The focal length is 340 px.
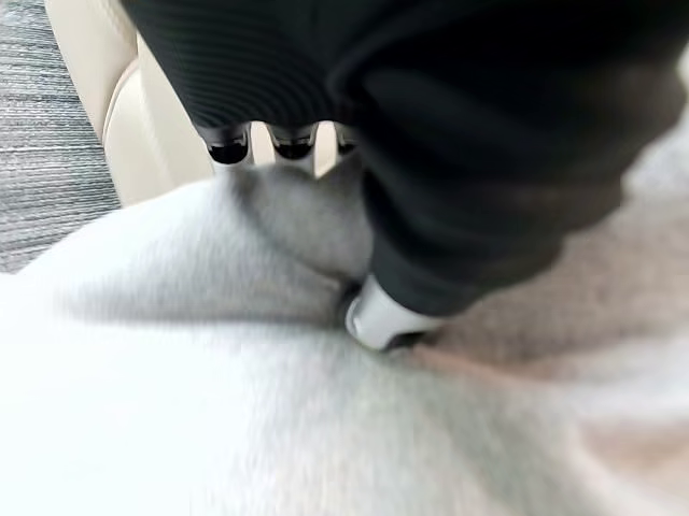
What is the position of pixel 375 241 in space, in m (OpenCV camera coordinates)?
(0.006, -0.008, 0.078)

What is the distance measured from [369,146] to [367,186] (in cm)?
1.1

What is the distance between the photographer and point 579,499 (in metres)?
0.093

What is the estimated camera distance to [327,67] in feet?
0.185

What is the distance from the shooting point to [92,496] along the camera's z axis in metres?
0.081

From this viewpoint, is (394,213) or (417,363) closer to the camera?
(394,213)

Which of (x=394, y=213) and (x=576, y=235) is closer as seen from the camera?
(x=394, y=213)

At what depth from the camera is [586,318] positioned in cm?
10.2

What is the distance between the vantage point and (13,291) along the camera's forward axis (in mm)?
115

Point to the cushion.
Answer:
(216, 409)

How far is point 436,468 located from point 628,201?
99mm

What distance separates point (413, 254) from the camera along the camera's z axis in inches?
2.82

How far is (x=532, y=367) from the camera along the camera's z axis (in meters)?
0.107

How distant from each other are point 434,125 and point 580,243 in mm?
80

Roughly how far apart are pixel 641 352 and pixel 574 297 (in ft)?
0.082

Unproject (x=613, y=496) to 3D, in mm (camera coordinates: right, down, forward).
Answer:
(74, 62, 94)

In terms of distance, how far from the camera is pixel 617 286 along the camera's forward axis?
103 millimetres
